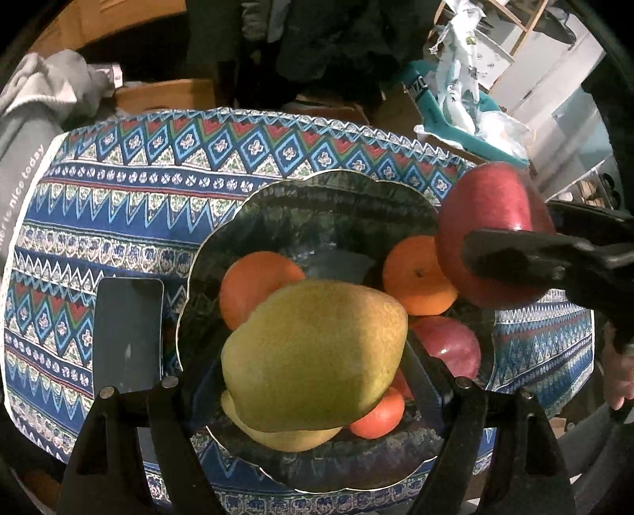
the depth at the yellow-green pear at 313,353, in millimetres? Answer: around 75 mm
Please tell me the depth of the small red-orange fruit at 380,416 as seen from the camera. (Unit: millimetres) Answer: around 138 mm
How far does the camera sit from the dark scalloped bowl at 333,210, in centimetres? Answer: around 22.0 cm
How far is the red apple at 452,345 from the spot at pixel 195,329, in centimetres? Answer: around 17.3 cm
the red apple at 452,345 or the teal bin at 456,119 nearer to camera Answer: the red apple
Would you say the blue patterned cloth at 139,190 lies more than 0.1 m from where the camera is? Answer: yes
